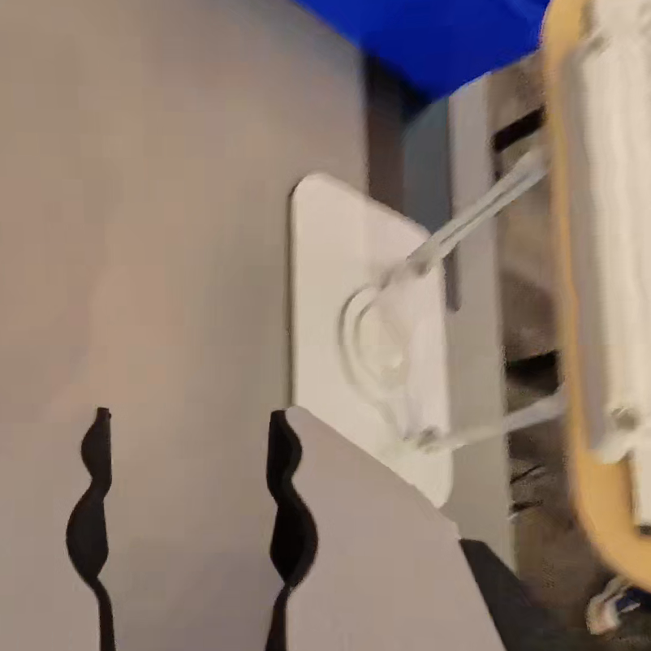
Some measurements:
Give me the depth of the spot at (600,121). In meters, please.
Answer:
0.38 meters
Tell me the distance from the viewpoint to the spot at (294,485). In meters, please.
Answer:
0.10 meters
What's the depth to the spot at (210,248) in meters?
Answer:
0.41 meters
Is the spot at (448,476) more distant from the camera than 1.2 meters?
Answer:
no
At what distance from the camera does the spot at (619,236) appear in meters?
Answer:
0.37 meters
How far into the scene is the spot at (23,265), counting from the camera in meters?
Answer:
0.31 meters
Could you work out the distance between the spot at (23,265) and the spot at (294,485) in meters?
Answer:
0.26 meters
